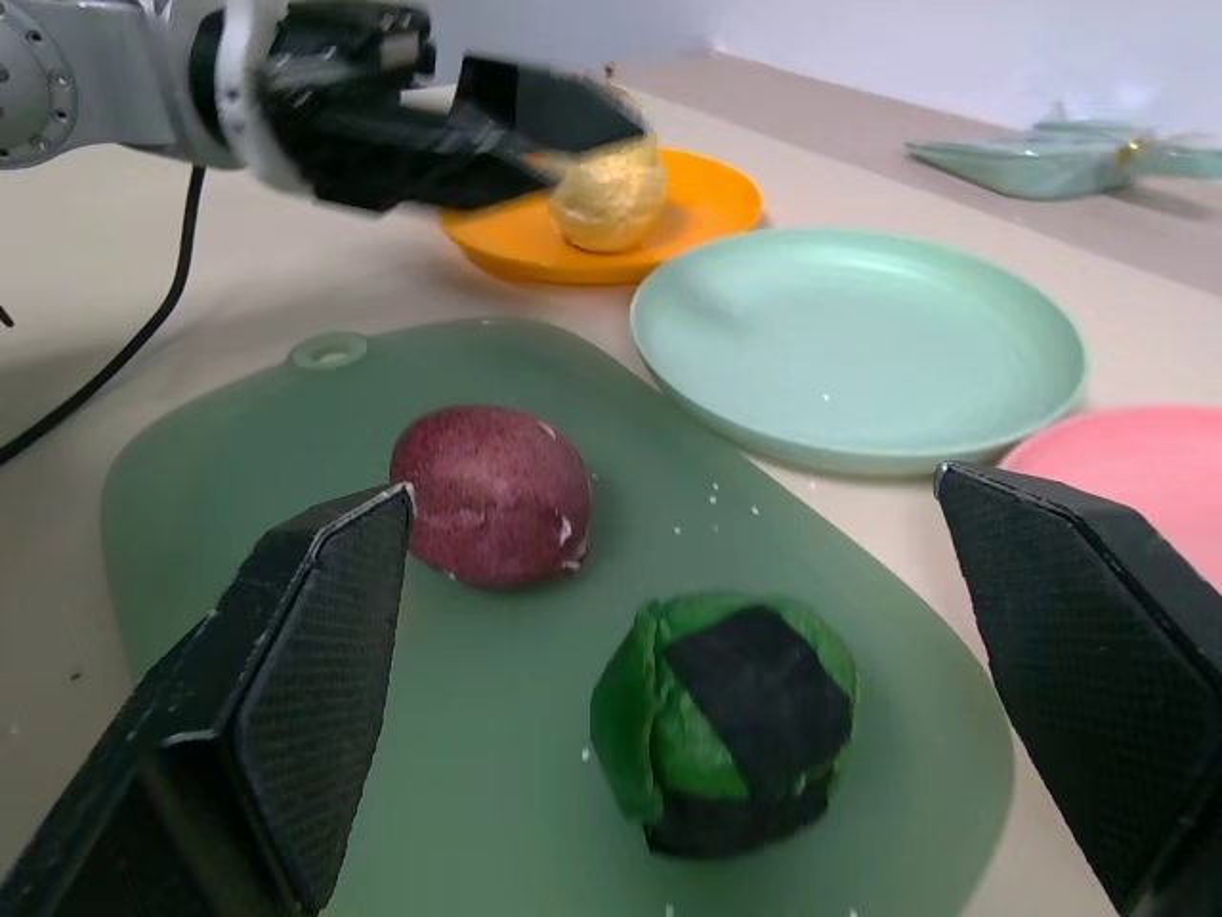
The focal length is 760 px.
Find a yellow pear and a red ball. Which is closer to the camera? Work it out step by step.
Yellow pear: at (608, 199), depth ≈ 40.7 cm
Red ball: at (503, 497), depth ≈ 21.3 cm
Compare the depths: 21.3 < 40.7
Answer: red ball
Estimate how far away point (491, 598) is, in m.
0.237
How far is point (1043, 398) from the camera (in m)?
0.296
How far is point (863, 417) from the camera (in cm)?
30.5
